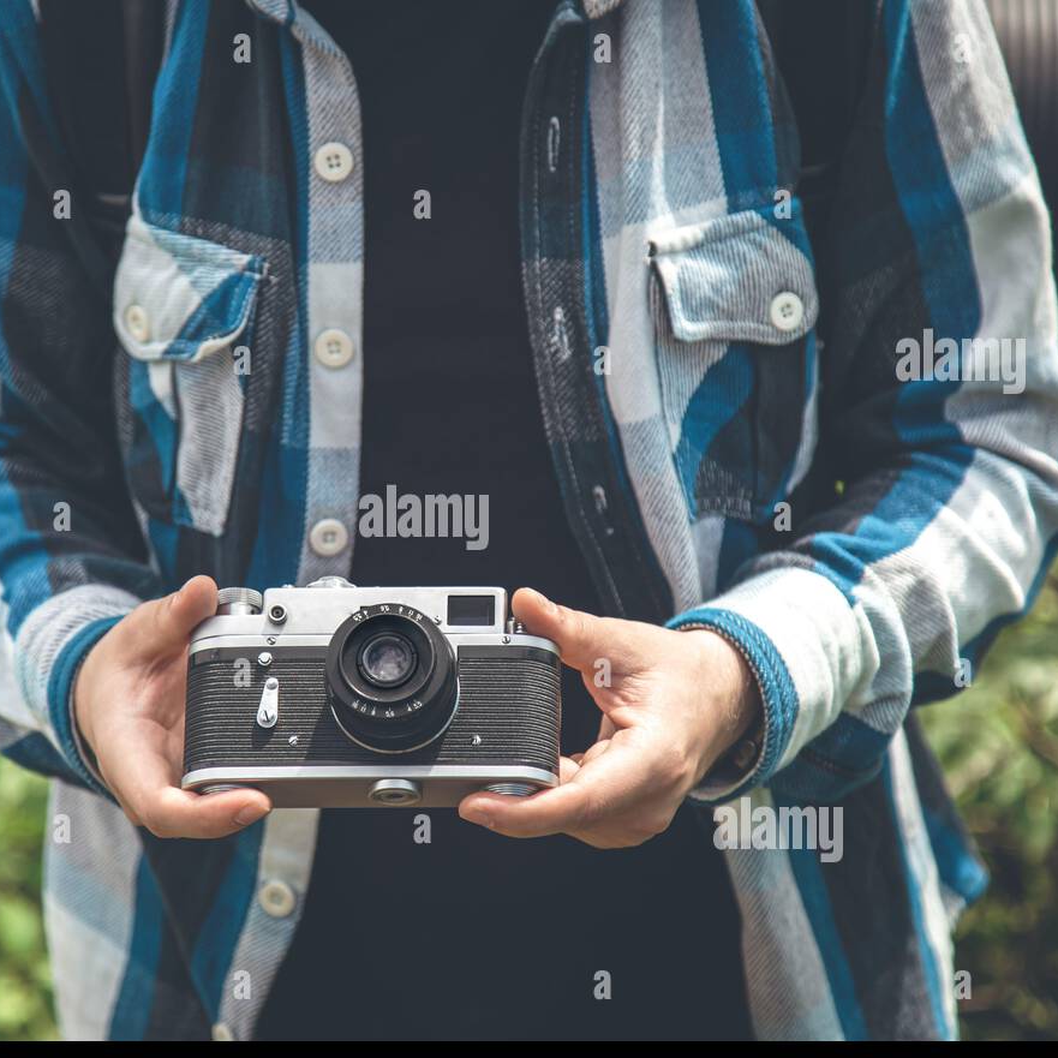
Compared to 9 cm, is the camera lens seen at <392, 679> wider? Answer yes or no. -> No.
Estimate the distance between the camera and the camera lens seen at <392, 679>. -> About 92.9 cm.
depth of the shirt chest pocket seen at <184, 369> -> About 103.8 cm.
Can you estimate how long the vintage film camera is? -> About 14.0 cm.
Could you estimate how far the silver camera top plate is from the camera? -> About 95.2 cm.
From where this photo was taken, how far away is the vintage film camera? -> About 92.4 cm.
